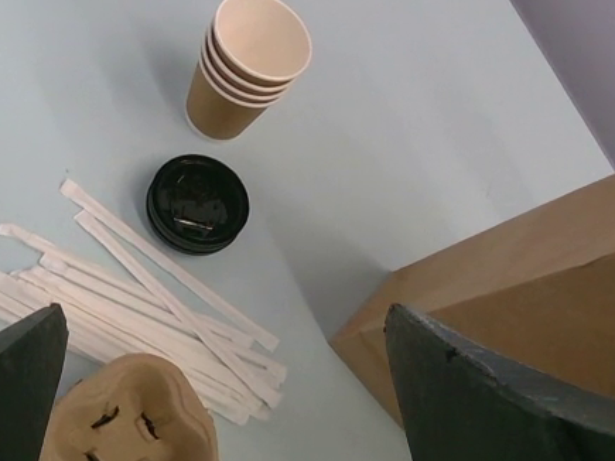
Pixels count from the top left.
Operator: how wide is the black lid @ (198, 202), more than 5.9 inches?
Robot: No
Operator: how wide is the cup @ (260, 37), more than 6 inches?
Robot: No
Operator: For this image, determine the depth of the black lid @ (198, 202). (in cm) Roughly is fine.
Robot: About 51 centimeters
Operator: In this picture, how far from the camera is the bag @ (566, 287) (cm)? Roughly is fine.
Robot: About 30 centimeters
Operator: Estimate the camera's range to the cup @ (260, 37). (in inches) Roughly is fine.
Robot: About 18 inches
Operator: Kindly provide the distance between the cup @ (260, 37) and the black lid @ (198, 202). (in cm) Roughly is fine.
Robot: About 15 centimeters
